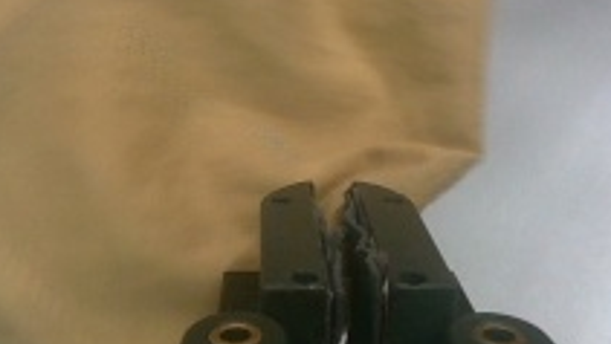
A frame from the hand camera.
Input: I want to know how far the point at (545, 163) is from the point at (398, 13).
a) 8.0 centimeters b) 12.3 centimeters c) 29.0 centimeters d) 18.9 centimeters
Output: a
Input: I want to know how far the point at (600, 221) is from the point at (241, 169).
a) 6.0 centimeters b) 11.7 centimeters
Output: b
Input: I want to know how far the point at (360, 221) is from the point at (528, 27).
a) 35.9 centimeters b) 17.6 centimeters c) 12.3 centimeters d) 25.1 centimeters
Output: b
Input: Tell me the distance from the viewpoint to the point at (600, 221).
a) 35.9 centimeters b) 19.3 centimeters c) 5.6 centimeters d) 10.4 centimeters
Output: b
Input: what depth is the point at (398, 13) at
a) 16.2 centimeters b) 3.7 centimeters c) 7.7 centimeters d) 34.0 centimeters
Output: a
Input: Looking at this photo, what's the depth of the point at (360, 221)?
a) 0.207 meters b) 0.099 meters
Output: b
